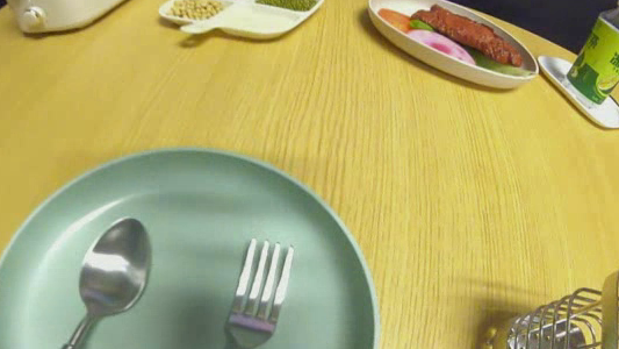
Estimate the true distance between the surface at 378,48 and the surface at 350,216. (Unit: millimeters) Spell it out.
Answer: two hundred thirty-four millimetres
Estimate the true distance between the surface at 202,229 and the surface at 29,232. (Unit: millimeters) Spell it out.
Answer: one hundred one millimetres
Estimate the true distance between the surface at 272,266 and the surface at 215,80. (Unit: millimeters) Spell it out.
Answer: one hundred ninety-three millimetres
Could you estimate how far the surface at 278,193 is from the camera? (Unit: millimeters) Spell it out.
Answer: two hundred thirteen millimetres
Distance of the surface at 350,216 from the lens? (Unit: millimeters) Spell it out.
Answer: two hundred twenty-six millimetres
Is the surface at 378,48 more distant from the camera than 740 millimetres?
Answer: no
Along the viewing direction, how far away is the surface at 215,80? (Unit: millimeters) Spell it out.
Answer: three hundred five millimetres
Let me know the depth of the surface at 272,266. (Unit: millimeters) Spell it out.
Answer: one hundred ninety-three millimetres
